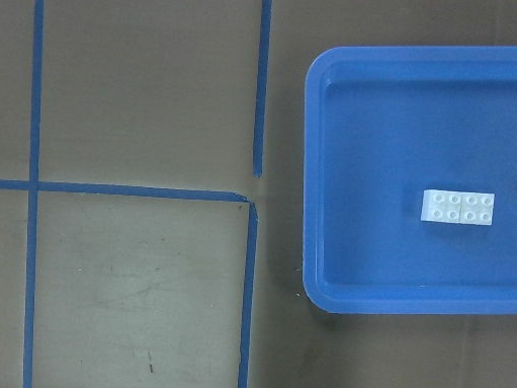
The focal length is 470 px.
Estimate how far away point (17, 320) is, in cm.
52.5
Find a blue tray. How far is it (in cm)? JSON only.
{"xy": [405, 121], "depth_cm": 49.1}
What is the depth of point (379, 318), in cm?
51.1
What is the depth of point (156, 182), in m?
0.507
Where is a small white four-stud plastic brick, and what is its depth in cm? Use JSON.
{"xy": [443, 207], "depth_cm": 47.9}
